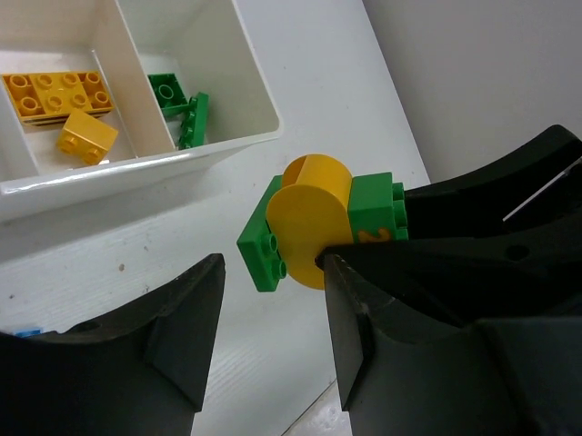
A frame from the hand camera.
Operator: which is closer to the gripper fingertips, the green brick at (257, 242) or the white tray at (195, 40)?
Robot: The green brick.
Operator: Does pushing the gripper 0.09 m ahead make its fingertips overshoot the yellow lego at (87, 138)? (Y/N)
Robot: N.
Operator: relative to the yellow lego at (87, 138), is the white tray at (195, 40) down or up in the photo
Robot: Up.
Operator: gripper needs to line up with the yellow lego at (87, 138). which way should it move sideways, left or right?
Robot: Left.
